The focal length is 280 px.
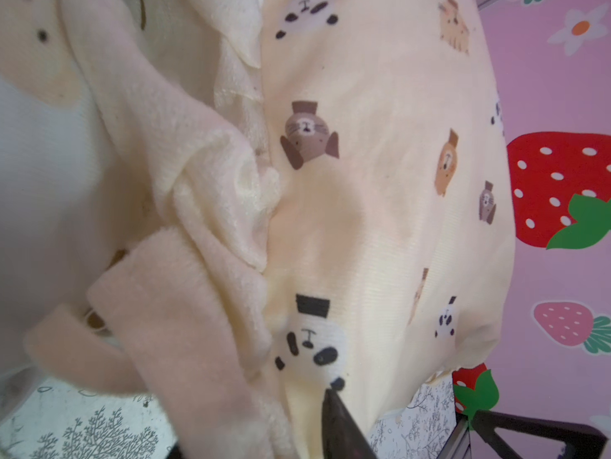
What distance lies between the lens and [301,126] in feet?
0.416

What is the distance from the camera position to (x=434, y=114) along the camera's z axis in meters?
0.160

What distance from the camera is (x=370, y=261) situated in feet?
0.387

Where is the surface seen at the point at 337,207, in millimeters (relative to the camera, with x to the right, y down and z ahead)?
(13, -8, 120)

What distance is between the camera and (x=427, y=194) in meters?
0.147

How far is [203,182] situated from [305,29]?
0.297 ft

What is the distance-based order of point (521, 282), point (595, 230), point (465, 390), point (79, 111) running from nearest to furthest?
point (79, 111)
point (595, 230)
point (521, 282)
point (465, 390)

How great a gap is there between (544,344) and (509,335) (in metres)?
0.045

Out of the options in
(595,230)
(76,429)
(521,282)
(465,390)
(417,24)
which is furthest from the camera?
(465,390)

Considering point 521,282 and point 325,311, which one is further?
point 521,282

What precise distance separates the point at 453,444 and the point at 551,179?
439 millimetres

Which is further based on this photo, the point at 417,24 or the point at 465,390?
the point at 465,390

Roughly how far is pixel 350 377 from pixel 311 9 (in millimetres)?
154

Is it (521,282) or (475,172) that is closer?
(475,172)

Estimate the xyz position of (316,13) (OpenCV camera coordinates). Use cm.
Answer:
(0.4, -9.4, 13.5)

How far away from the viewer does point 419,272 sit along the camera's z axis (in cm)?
14.9

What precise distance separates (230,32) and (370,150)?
79mm

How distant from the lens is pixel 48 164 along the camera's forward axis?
0.292 feet

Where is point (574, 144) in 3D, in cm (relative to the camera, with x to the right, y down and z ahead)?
(40.6, -12.0, 48.1)

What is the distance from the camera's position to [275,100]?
0.130m

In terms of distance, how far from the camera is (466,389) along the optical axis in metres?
0.566

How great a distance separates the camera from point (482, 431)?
24.7cm

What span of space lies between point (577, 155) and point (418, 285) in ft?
1.632
